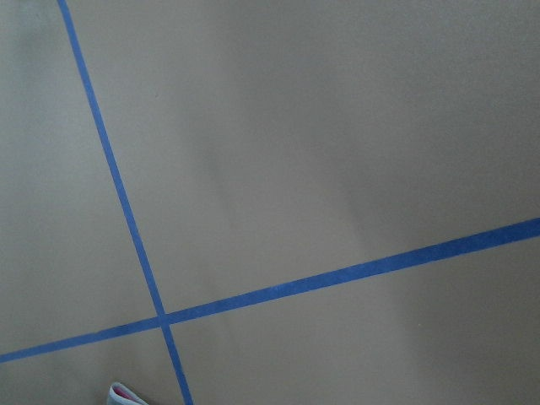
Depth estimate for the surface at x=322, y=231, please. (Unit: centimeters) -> 28.0 cm
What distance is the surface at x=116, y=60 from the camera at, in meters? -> 0.356 m
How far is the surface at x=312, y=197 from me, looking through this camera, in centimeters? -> 28.1 cm
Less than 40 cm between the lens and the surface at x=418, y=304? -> yes
